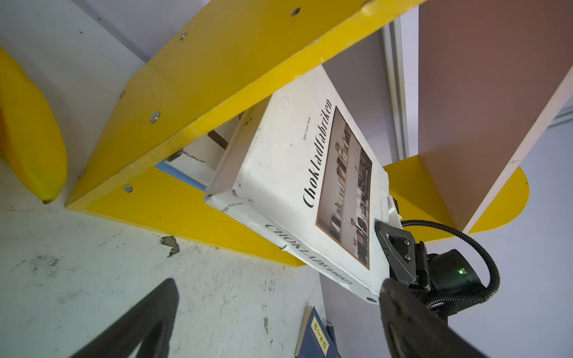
From the lens, the navy book located at (316, 338) is about 530 millimeters away.
In camera coordinates, the point at (514, 74) has a depth of 153 millimeters.
In this image, the depth of the large white photo-cover book located at (295, 173) is roughly 146 millimeters.
From the camera, the point at (123, 92) is more distant than the point at (394, 288) by 200 millimeters.
